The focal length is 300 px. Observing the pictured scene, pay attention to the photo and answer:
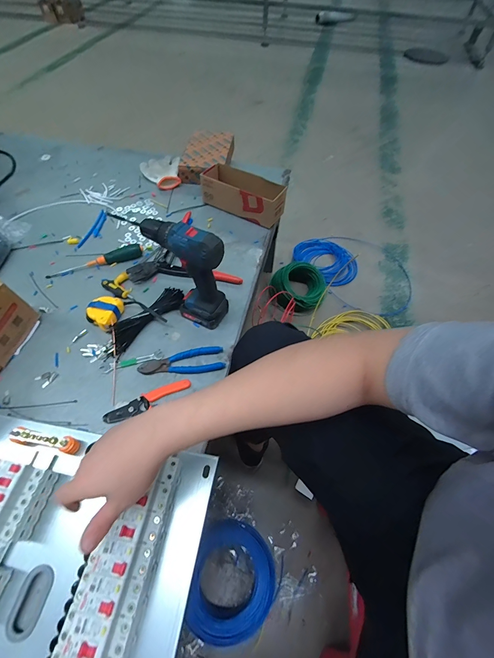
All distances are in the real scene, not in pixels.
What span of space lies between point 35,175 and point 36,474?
36.83 inches

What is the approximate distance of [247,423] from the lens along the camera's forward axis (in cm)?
35.8

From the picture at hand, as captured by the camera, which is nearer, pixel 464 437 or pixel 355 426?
pixel 464 437

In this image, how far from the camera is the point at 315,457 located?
0.483 metres

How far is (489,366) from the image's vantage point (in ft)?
0.834

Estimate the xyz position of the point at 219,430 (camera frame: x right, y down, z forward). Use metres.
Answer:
(-0.032, 0.117, 0.349)

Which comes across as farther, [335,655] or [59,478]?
[335,655]

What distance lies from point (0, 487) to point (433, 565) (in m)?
0.556

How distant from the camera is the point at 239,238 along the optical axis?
812mm

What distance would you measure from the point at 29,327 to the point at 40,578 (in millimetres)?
436

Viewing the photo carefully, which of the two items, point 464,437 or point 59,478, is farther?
point 59,478

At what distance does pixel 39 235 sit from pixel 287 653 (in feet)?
3.871

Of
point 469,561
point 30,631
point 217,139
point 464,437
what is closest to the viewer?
point 464,437

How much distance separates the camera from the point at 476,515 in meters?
0.337

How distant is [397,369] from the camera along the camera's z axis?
1.055ft

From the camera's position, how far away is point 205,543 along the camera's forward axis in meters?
0.761

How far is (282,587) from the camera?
743mm

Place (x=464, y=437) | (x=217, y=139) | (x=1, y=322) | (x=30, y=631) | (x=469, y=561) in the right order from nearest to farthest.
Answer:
1. (x=464, y=437)
2. (x=469, y=561)
3. (x=30, y=631)
4. (x=1, y=322)
5. (x=217, y=139)

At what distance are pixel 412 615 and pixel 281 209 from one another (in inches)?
31.86

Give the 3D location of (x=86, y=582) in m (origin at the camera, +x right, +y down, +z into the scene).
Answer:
(-0.190, 0.301, 0.360)

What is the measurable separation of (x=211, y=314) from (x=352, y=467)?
1.199 ft

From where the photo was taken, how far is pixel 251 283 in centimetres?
71.1

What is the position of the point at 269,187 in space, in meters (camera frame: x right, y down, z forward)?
(0.060, -0.382, 0.820)
